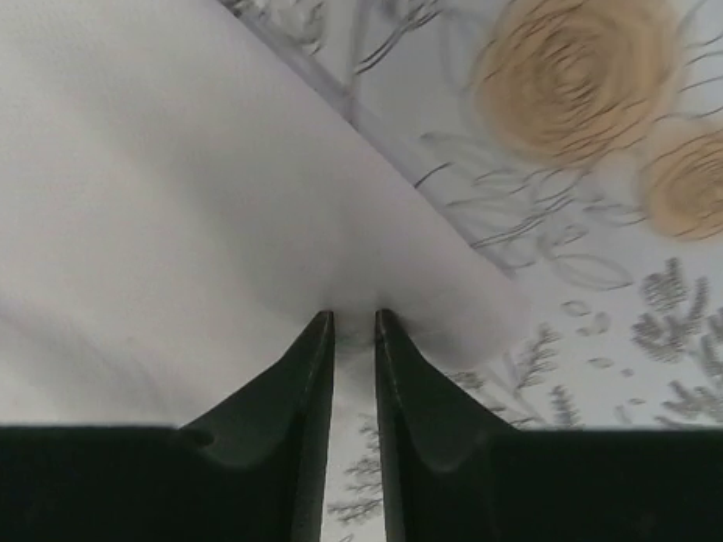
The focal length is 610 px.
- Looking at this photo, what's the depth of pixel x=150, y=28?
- Pixel x=150, y=28 sits about 11.1 centimeters away.
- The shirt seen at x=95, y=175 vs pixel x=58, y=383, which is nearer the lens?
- It looks like the shirt seen at x=95, y=175 is nearer.
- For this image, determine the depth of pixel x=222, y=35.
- It's 11.1 centimeters away.
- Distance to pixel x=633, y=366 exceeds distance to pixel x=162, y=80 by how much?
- My estimate is 4.7 centimeters.
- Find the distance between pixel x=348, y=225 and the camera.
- The depth is 13.8 centimeters.
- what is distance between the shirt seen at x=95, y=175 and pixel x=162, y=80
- Roughly 2.8 centimeters in a straight line.
